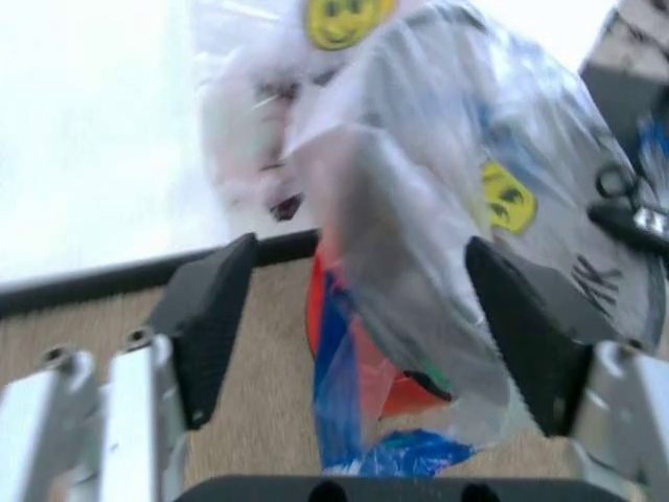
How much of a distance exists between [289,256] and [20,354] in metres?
0.406

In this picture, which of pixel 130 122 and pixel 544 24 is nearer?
pixel 130 122

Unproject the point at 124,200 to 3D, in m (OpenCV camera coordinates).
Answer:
(-0.287, -0.052, 0.465)

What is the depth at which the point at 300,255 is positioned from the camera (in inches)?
24.91

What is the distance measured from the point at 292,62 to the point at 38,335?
1.564 ft

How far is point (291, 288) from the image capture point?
60.6 centimetres

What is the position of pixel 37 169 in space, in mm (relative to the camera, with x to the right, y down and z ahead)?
(-355, -72, 404)

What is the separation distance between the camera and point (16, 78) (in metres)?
0.345

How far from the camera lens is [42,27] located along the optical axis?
328 millimetres

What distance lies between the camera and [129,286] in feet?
1.786

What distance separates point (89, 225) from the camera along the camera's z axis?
470mm

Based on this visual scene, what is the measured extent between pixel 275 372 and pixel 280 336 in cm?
4.9

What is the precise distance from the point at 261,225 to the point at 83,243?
25.7 centimetres

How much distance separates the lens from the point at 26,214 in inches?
16.99

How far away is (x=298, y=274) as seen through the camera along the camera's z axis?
2.044 ft

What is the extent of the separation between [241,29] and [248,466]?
0.403 metres

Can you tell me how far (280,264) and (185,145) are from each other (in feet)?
0.781

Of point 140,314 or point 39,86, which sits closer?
point 39,86

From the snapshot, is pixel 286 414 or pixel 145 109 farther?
pixel 286 414

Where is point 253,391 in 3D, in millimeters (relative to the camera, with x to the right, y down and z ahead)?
(-118, 159, 507)

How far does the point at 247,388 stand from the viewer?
50.8cm
